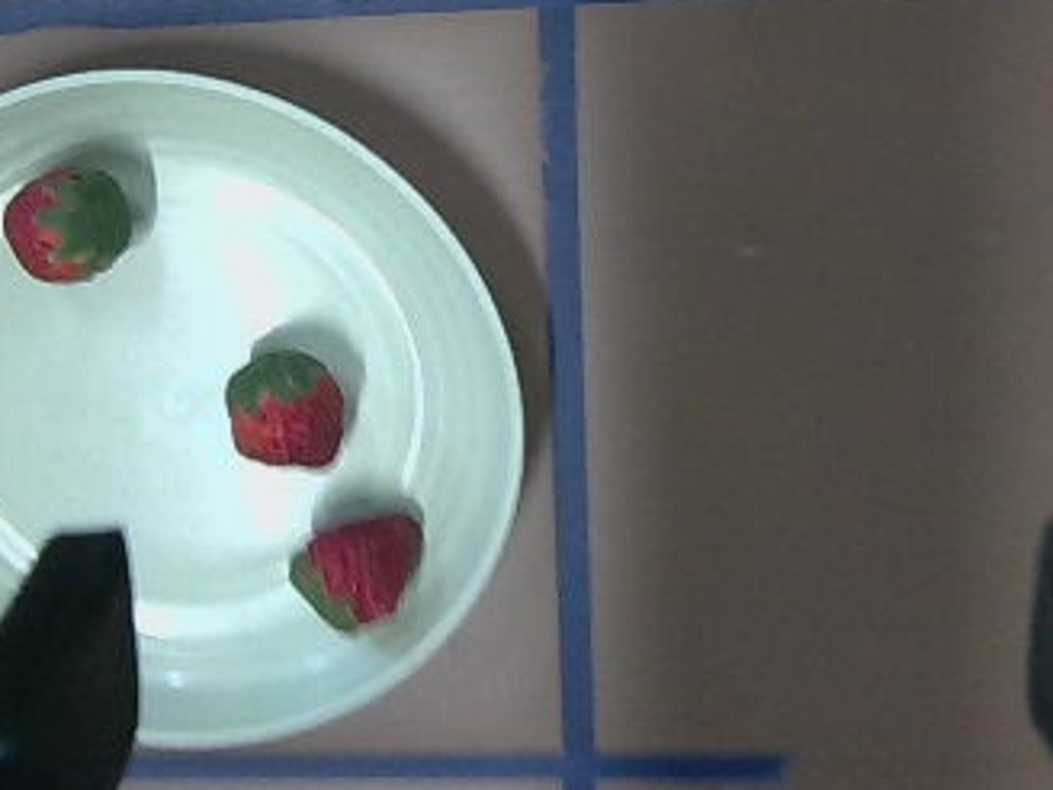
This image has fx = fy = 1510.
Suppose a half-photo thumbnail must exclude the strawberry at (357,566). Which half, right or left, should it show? right
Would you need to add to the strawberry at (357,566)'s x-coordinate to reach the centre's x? yes
